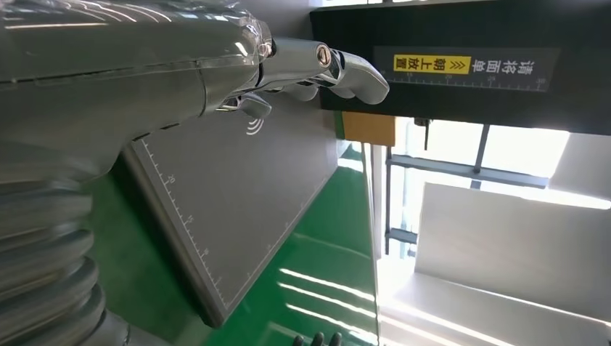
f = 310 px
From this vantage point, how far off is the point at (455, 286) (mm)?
3081
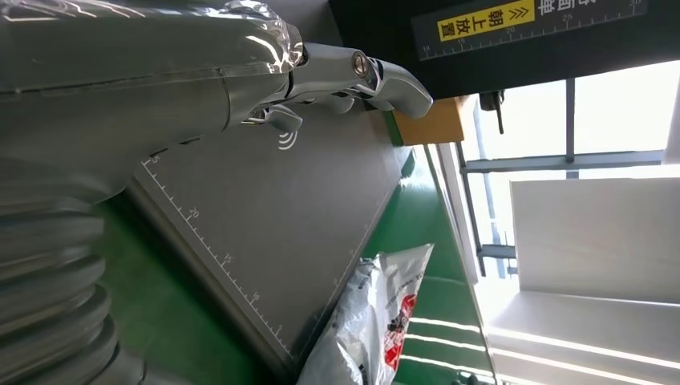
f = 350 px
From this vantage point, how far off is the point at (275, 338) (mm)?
310
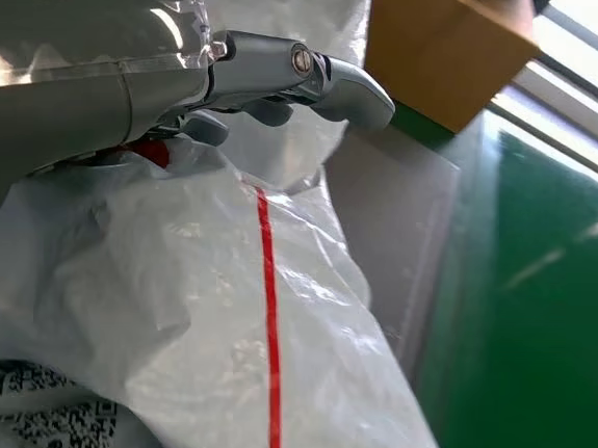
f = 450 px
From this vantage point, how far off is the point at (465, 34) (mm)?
409
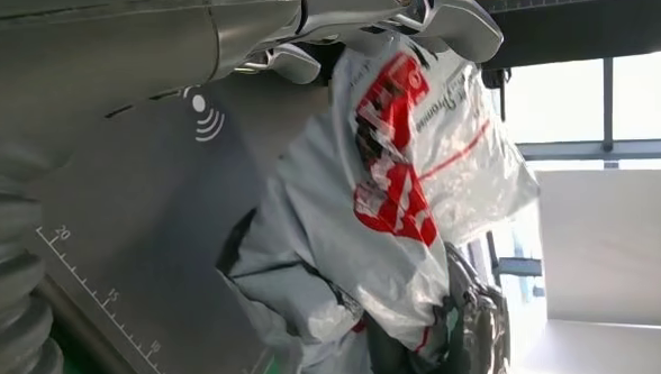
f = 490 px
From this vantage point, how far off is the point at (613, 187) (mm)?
2547
